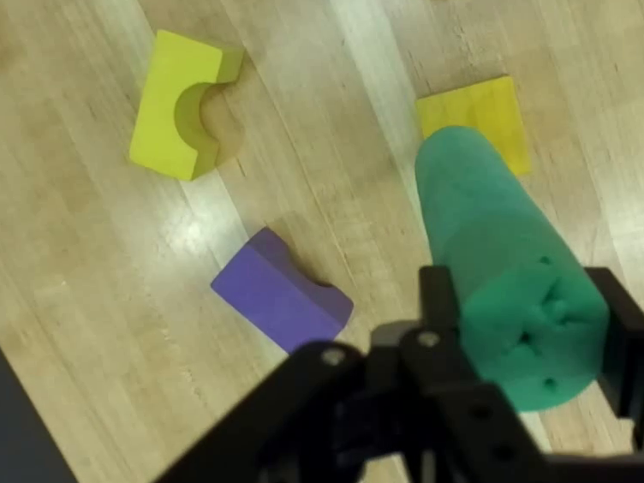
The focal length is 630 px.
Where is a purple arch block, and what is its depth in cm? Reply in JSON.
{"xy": [277, 292], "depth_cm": 36.5}
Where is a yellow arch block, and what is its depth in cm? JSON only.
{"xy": [159, 110], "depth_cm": 34.2}
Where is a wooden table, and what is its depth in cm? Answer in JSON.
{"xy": [45, 190], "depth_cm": 40.3}
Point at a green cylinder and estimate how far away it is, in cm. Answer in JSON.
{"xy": [512, 264], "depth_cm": 14.1}
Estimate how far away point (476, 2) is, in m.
0.349
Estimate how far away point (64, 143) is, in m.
0.393
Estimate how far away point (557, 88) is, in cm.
35.8
